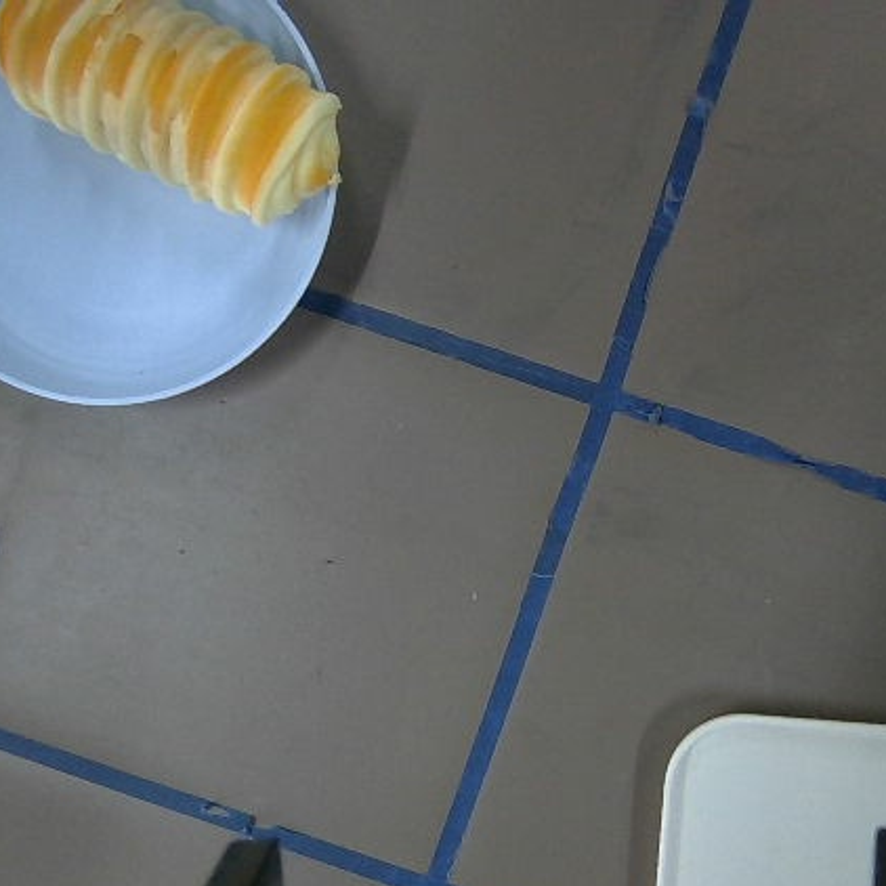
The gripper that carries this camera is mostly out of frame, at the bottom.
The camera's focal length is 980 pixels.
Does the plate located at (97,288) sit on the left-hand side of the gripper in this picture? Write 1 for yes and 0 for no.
1

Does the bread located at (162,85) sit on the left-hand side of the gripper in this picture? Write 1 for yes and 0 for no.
1

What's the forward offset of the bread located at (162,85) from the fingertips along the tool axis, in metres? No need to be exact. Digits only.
0.23

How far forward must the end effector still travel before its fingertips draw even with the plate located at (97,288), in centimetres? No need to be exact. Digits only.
28

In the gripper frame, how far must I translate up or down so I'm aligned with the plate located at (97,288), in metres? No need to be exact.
up 0.12

